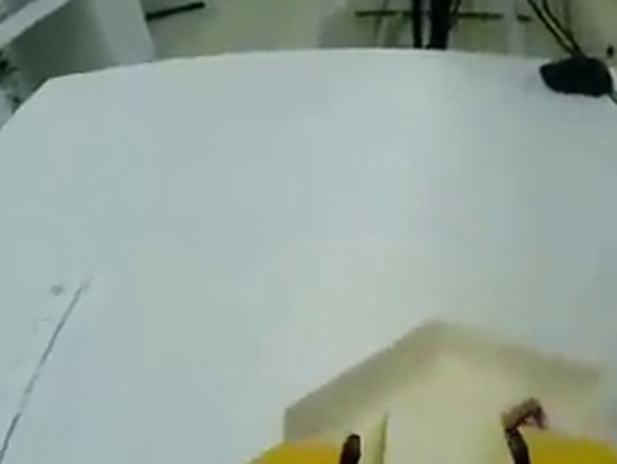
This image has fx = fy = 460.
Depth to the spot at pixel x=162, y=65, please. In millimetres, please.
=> 776 millimetres
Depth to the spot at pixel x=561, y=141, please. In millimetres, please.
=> 420 millimetres
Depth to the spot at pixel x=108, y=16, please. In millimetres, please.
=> 2462 millimetres
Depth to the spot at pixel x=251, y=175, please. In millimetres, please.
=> 480 millimetres
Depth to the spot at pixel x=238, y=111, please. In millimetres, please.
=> 584 millimetres
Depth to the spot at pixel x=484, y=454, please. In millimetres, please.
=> 237 millimetres
